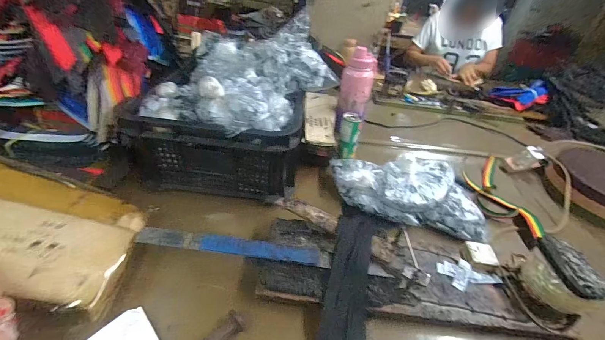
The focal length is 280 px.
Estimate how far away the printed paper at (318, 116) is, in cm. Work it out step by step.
Edges: (321, 93), (320, 145)
Real size ~ 15.6 cm
Size in pixels = sqrt((321 - 320)**2 + (145 - 93)**2) = 52 px
Distance from the camera = focal length * real size / size in pixels = 280 * 15.6 / 52 = 84.0 cm
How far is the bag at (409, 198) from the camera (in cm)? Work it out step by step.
Edges: (329, 168), (479, 208)
Real size ~ 34.6 cm
Size in pixels = sqrt((479 - 329)**2 + (208 - 168)**2) = 155 px
Distance from the camera = focal length * real size / size in pixels = 280 * 34.6 / 155 = 62.5 cm
